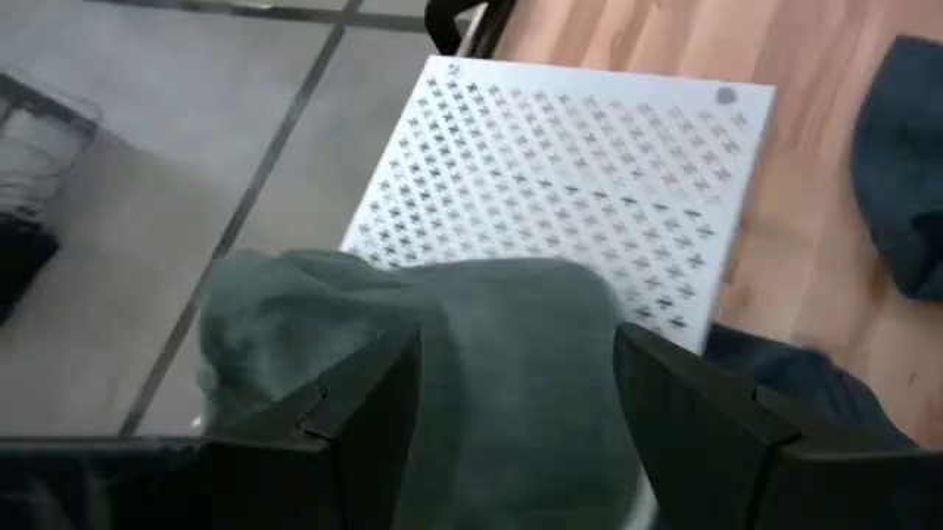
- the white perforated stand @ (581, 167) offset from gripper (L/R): 1.9 inches right
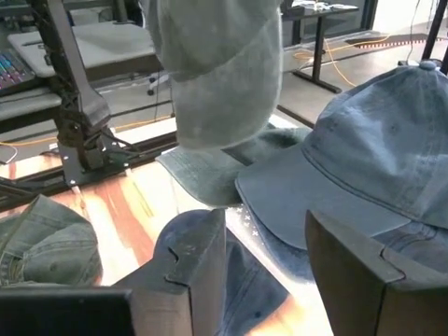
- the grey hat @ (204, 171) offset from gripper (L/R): 2.1 inches left
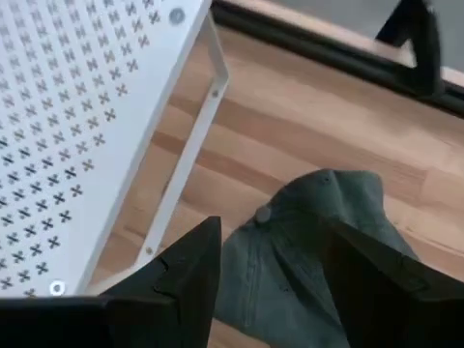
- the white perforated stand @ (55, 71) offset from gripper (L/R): 4.9 inches left
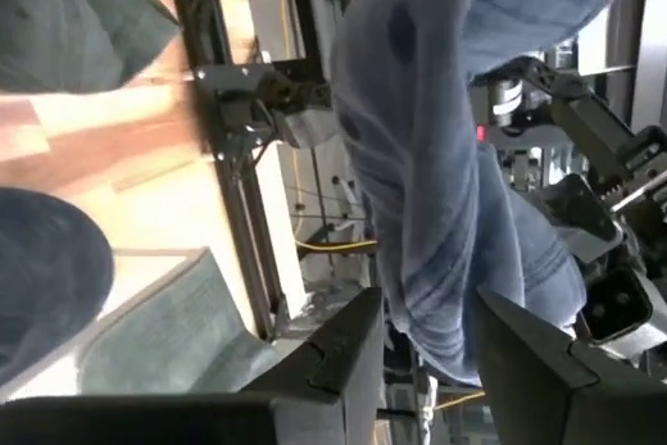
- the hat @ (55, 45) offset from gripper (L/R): 11.5 inches left
